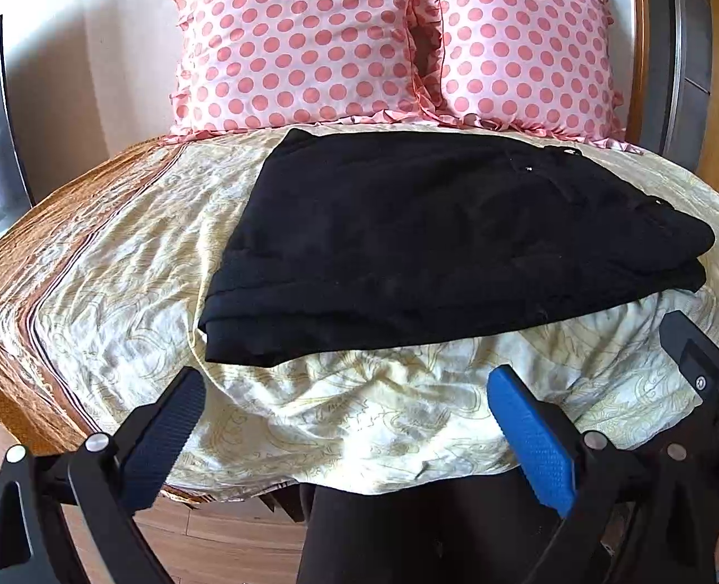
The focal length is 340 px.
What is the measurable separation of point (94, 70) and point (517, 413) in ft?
3.176

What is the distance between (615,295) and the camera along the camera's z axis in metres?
0.145

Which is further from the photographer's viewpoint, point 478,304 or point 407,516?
point 407,516

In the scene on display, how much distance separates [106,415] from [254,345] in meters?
0.169

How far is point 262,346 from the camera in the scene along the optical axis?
131mm

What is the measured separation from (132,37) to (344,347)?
0.838 meters

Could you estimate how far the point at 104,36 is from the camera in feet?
1.469

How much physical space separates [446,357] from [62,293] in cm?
25.8

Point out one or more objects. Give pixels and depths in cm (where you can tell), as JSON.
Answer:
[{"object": "pants", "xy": [437, 240], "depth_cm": 15.9}, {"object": "bed", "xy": [348, 412], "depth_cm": 19.3}, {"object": "brown-orange cover", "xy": [33, 257]}]

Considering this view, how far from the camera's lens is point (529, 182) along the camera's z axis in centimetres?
20.5

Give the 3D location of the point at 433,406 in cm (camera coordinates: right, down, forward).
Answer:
(4.1, 6.3, 17.9)

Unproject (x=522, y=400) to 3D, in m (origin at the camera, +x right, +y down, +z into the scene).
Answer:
(0.047, 0.032, 0.086)

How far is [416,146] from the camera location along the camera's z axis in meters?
0.268

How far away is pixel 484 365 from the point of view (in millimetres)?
164

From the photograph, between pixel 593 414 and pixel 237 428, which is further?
pixel 593 414

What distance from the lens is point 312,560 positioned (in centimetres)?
22.2

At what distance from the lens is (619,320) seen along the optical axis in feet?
0.515

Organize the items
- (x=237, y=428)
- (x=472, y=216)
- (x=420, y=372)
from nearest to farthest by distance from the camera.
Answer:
1. (x=420, y=372)
2. (x=472, y=216)
3. (x=237, y=428)
